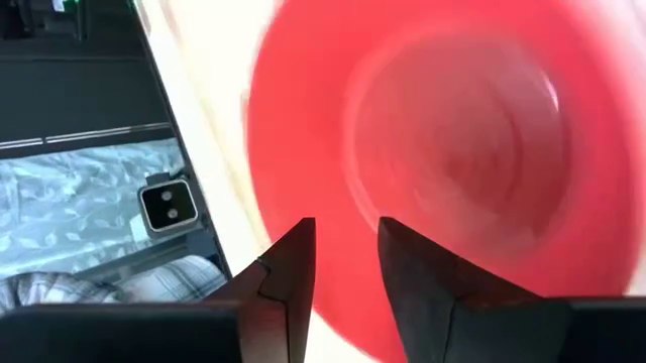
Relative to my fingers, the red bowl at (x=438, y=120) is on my right.
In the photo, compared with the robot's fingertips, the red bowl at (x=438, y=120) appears higher.
